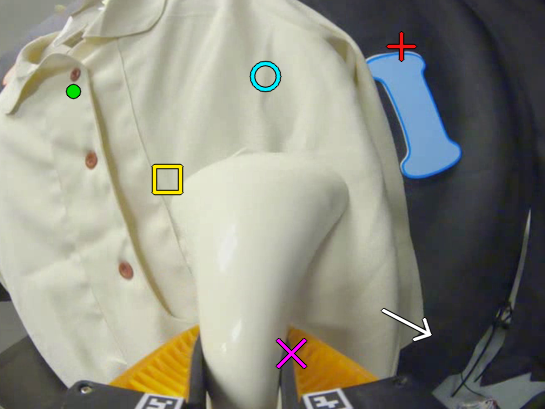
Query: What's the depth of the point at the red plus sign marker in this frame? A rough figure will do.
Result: ~431 mm
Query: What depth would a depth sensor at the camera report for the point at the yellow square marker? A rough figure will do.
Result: ~161 mm
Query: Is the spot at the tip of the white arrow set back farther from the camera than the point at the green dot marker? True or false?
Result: True
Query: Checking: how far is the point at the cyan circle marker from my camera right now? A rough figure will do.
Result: ~169 mm
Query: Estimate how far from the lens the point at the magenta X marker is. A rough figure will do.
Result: ~101 mm
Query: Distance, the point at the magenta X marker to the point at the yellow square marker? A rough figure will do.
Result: ~134 mm
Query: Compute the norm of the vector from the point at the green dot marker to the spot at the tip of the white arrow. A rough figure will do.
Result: ~751 mm
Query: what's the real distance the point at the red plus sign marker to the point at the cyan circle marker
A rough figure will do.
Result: ~480 mm
